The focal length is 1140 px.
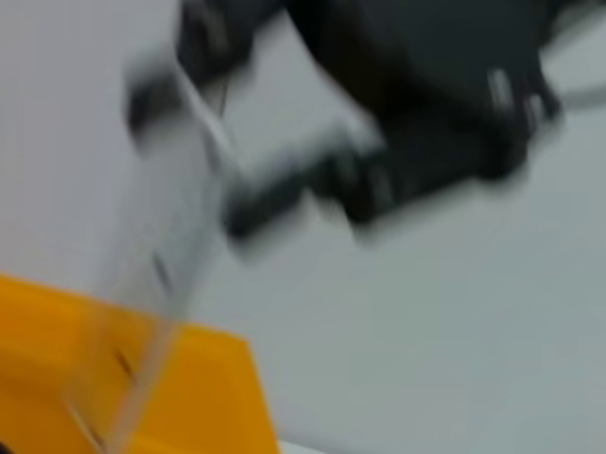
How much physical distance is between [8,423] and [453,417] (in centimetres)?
45.6

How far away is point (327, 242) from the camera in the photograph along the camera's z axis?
0.854 metres

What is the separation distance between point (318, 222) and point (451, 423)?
0.587 ft

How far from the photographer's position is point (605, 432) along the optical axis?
30.74 inches

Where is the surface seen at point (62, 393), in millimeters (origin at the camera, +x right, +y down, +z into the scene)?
(-87, 60, 412)

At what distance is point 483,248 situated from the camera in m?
0.812

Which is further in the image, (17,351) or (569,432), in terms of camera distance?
(569,432)

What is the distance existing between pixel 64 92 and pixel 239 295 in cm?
25.0

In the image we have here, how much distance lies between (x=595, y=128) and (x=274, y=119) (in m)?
0.236

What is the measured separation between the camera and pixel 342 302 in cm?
85.0

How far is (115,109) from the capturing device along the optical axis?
2.436 feet

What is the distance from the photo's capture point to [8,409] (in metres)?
0.424

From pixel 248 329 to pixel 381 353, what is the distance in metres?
0.109

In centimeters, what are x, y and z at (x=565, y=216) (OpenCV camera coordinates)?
(18.2, -0.7, 79.1)

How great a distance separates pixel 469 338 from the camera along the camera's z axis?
0.815 meters

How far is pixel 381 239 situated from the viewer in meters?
0.839

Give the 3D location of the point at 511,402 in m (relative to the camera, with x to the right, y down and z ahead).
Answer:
(0.148, 0.125, 0.804)

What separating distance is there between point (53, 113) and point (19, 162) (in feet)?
0.127

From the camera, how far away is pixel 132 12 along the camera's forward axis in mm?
738

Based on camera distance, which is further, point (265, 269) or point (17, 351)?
point (265, 269)
